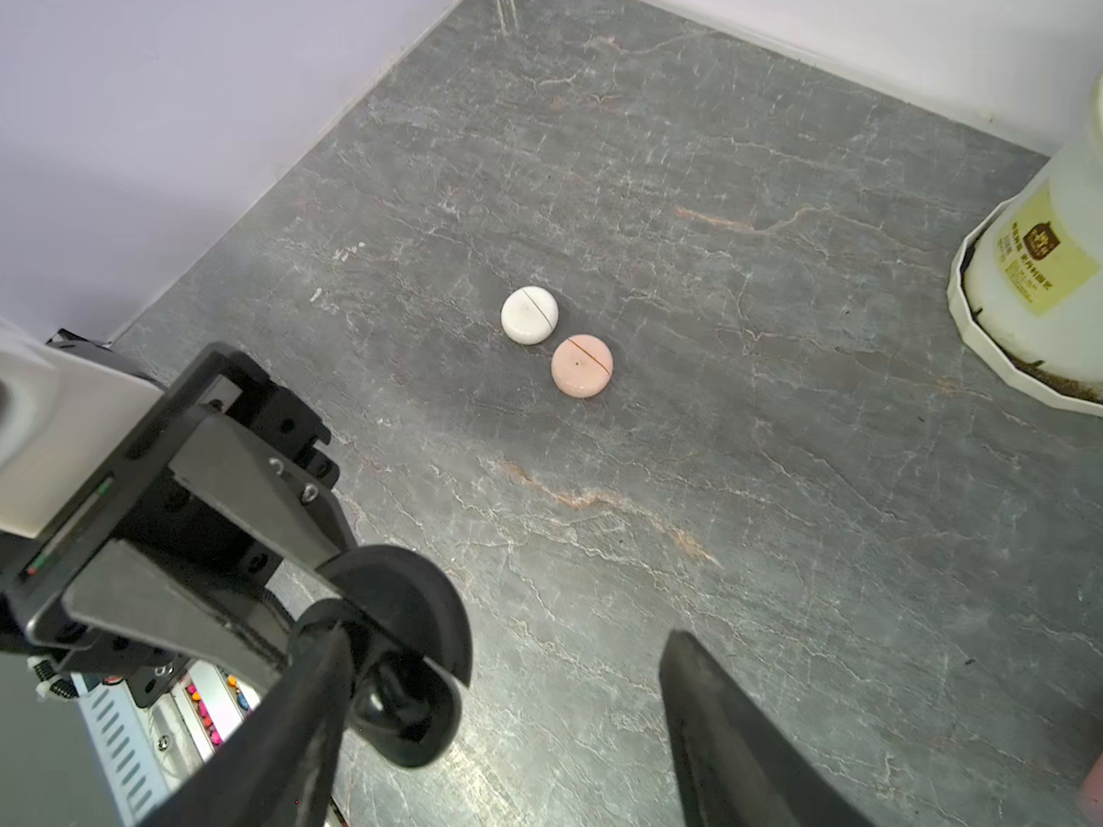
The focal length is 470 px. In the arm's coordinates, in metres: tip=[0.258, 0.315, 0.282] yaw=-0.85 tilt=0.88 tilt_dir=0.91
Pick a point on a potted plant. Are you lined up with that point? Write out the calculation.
Potted plant: at (1063, 275)
Going straight down, the gripper lands at: (584, 616)
Error right in the image ≈ 0.292 m
Error up in the image ≈ 0.168 m
Image right, in the arm's axes = (cos(yaw), sin(yaw)) = (cos(-0.85), sin(-0.85)) = (0.660, -0.751)
Image up, in the arm's axes = (-sin(yaw), cos(yaw)) = (0.751, 0.660)
Move = error right · image right + error up · image up = 0.292 · (0.660, -0.751) + 0.168 · (0.751, 0.660) = (0.319, -0.108) m
New position = tip + move = (0.258, 0.315) + (0.319, -0.108) = (0.577, 0.207) m
Distance to move = √(0.319² + (-0.108)²) = 0.337 m
Lined up (within 0.02 m)? 0.337 ≥ 0.02, so no
